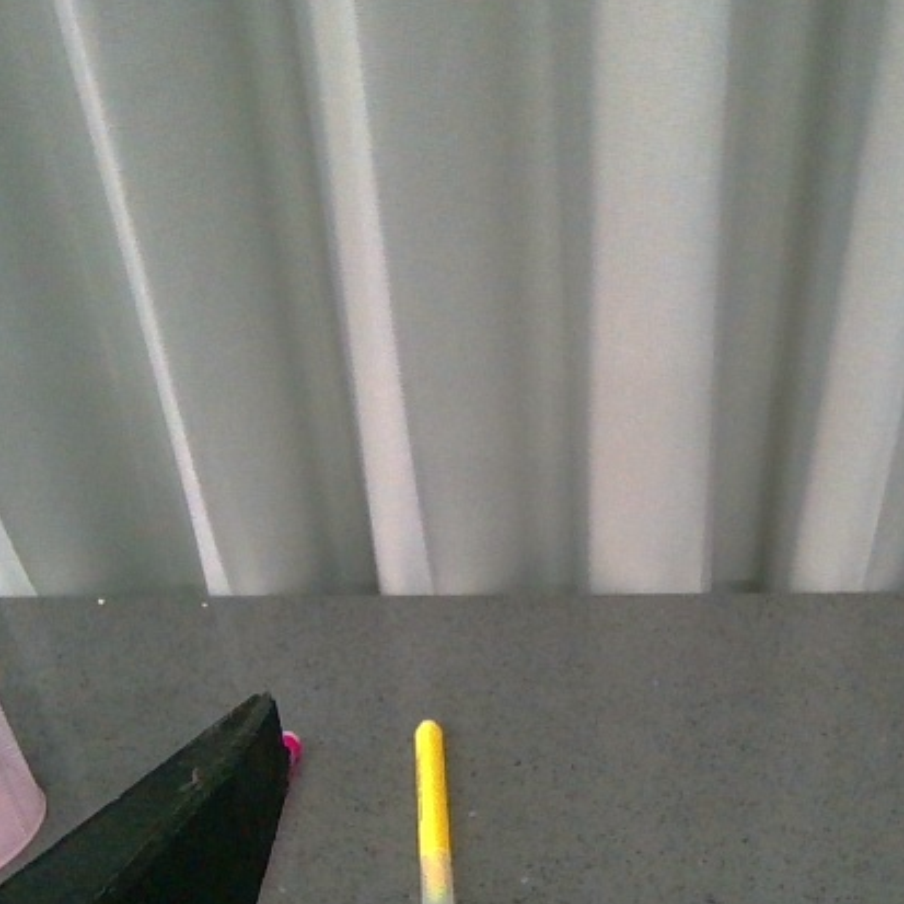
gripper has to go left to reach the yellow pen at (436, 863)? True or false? True.
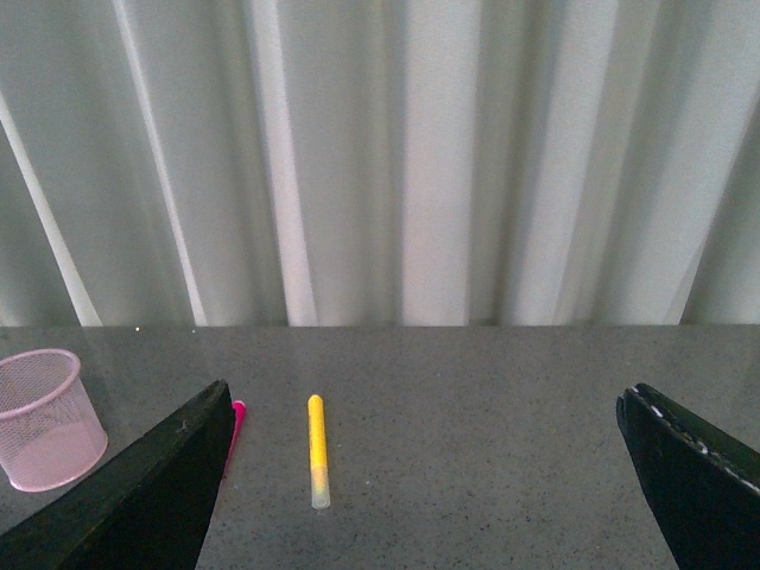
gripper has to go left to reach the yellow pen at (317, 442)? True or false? True.
